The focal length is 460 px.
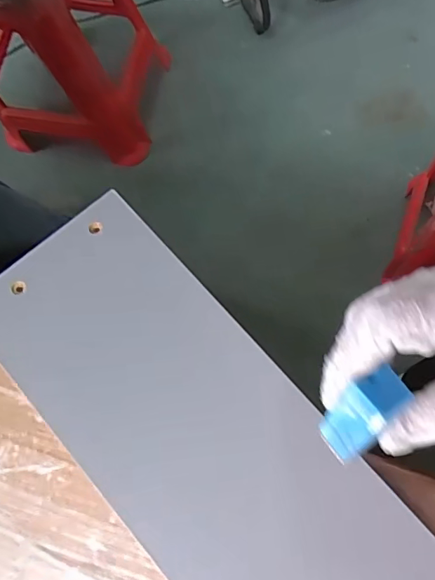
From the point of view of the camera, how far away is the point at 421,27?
1293mm

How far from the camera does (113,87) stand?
4.186 ft

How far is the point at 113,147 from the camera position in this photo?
1328 millimetres

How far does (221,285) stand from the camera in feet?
3.238

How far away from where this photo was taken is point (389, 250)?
119.4 centimetres

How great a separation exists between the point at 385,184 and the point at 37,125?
35.89 inches

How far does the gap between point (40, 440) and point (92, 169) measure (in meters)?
1.145

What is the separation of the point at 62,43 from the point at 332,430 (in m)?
1.104

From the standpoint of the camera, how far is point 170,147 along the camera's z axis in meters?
1.393

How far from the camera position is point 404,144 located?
4.016 ft

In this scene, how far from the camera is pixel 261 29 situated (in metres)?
1.470

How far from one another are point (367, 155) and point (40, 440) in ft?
3.876

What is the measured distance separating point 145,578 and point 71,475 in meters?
0.079

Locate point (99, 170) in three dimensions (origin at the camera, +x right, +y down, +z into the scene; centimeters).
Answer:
(-27.5, -31.4, 136.3)

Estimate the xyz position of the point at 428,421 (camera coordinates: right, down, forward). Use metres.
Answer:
(0.108, 0.066, 0.207)

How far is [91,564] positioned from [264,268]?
100.9cm

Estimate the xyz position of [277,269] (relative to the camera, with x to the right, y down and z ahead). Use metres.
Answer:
(0.190, -0.051, 1.253)

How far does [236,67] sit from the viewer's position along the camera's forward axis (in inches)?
55.28
